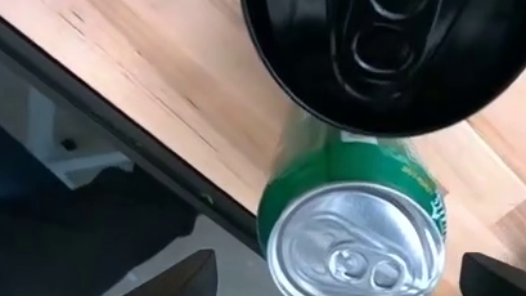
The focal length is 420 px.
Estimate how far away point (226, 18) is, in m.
0.218
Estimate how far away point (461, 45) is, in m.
0.082
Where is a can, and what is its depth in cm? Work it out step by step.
Position in the image: (351, 219)
Edges: (259, 202), (444, 250)
Size in pixels = sqrt((444 - 259)^2 + (250 - 202)^2) = 191 px
Physical size: about 6.3 cm
Depth = focal length * physical size / size in pixels = 420 * 6.3 / 191 = 13.9 cm
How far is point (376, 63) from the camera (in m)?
0.082
